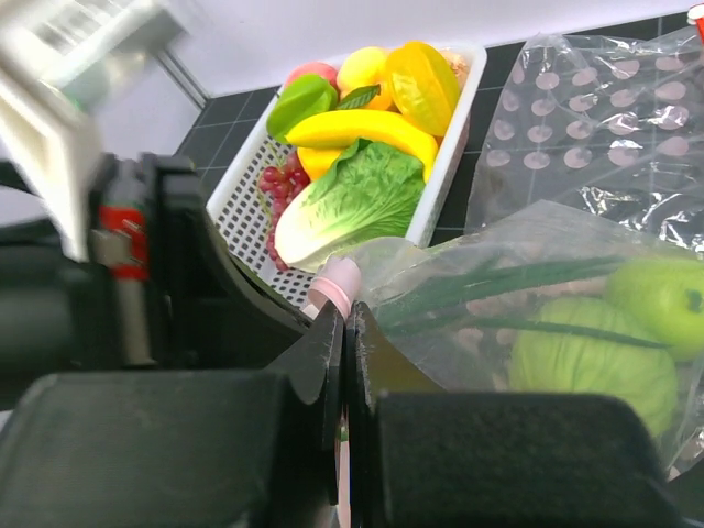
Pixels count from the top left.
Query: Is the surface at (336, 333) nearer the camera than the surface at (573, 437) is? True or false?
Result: false
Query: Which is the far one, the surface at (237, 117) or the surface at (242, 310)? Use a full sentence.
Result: Between the surface at (237, 117) and the surface at (242, 310), the more distant from the lens is the surface at (237, 117).
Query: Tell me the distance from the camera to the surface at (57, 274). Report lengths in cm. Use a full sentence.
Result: The camera sees the surface at (57, 274) at a depth of 11.7 cm.
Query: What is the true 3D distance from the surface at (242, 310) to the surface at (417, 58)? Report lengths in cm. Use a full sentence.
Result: The surface at (242, 310) and the surface at (417, 58) sit about 34.6 cm from each other.
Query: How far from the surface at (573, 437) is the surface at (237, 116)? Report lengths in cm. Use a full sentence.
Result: The actual distance between the surface at (237, 116) and the surface at (573, 437) is close to 83.2 cm.
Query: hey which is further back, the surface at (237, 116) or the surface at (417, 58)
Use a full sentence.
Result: Of the surface at (237, 116) and the surface at (417, 58), the one farther from the camera is the surface at (237, 116).
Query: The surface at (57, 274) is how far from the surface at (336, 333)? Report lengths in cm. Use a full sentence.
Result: The segment joining the surface at (336, 333) and the surface at (57, 274) has a length of 7.9 cm.
